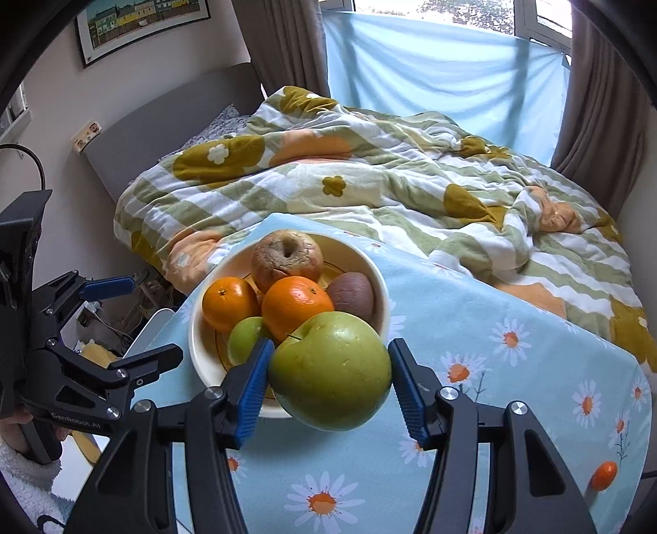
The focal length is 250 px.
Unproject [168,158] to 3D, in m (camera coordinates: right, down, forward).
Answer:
(-0.580, -0.444, 0.698)

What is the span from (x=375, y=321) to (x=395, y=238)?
333 millimetres

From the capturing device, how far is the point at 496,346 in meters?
0.210

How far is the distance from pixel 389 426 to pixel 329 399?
0.140 meters

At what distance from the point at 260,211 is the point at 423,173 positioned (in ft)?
1.548

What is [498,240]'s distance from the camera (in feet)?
1.369

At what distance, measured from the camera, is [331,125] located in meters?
0.716

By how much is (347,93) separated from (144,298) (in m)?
1.627

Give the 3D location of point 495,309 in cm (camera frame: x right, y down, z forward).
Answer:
(18.3, 3.2, 23.4)

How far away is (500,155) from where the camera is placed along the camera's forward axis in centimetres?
72.1

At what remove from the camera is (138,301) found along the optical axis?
1075 mm

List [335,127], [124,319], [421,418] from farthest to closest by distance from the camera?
[124,319]
[335,127]
[421,418]

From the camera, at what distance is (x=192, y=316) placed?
0.766 ft

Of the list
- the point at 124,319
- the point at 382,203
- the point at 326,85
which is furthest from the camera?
the point at 326,85

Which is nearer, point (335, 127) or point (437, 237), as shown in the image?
point (437, 237)

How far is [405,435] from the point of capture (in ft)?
0.588

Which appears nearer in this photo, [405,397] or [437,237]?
[405,397]

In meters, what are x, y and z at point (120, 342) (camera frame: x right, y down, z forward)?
(-1.082, 0.319, 0.946)

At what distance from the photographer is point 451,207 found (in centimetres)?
56.2

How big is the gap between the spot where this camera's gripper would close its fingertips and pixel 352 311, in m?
0.087

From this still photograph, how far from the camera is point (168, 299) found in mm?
1012

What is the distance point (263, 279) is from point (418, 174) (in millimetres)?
593

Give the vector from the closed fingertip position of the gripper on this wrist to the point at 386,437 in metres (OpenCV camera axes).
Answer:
(0.047, 0.096, 0.052)

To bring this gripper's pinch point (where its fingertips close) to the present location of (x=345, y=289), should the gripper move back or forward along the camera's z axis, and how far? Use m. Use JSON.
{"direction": "forward", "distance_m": 0.093}

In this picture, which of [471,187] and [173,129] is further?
[173,129]

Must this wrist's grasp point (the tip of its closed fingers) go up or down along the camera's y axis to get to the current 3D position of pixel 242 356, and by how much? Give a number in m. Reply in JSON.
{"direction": "down", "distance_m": 0.024}

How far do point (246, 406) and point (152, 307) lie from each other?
4.209 feet
